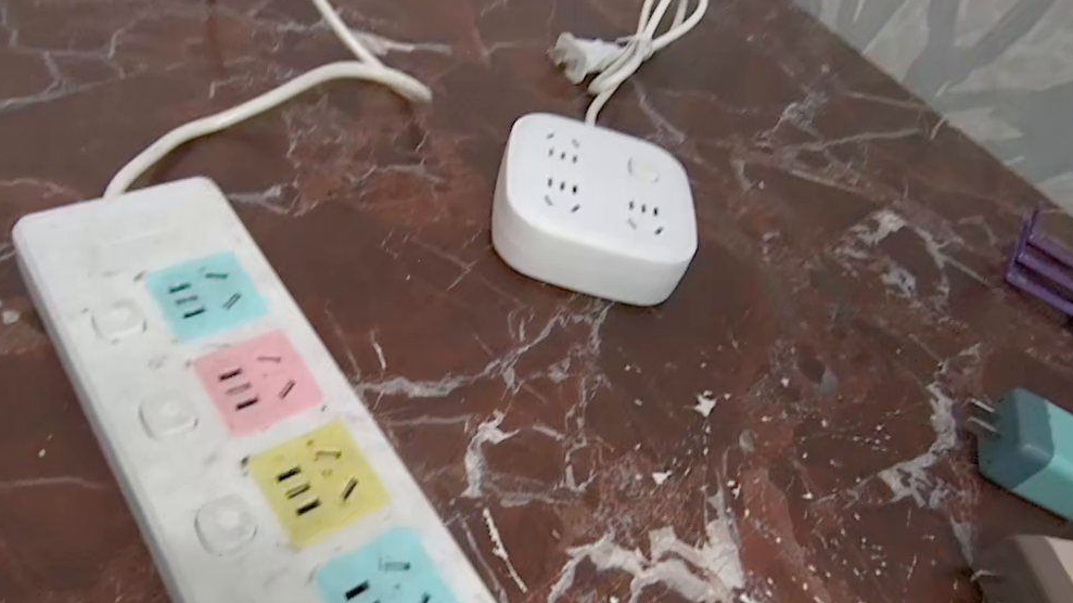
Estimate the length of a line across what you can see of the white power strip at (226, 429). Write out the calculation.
Physical size ≈ 7.8 cm
Opposite edges: (119, 479), (343, 376)
Size in the image = √((343 - 119)² + (479 - 376)²) = 247 px
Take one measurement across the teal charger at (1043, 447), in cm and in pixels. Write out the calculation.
Physical size ≈ 4.4 cm
Opposite edges: (1019, 495), (1063, 410)
Size in the image = √((1063 - 1019)² + (495 - 410)²) = 96 px
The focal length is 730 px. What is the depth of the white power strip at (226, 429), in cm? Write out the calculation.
Depth = focal length · physical size / size in the image = 730 · 7.8 / 247 = 23.1 cm
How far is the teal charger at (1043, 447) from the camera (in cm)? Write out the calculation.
Depth = focal length · physical size / size in the image = 730 · 4.4 / 96 = 33.5 cm
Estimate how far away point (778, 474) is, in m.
0.318
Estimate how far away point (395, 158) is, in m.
0.394
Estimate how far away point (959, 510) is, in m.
0.328
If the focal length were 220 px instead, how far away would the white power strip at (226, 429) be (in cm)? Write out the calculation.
Depth = focal length · physical size / size in the image = 220 · 7.8 / 247 = 6.9 cm
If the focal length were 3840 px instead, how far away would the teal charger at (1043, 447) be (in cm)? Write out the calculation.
Depth = focal length · physical size / size in the image = 3840 · 4.4 / 96 = 176.0 cm
